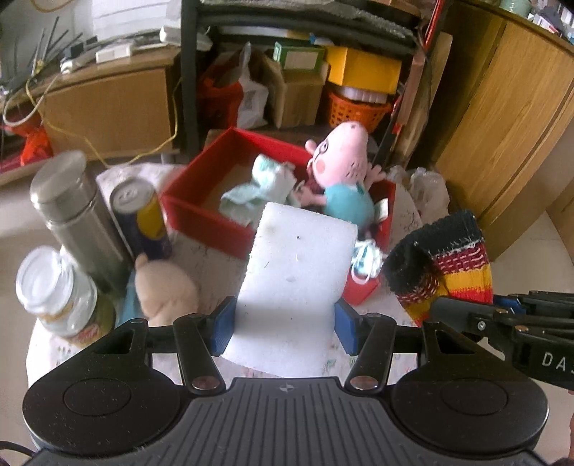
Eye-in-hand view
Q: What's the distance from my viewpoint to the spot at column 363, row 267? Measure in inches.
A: I'd say 10.6 inches.
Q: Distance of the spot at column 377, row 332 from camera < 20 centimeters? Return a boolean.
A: True
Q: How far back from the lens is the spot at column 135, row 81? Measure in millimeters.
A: Roughly 469 millimeters.
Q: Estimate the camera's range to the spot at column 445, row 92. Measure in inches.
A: Close to 26.8 inches.
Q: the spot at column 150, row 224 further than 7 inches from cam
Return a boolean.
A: True
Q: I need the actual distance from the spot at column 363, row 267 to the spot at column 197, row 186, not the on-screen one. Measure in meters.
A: About 0.253 meters, straight-line.
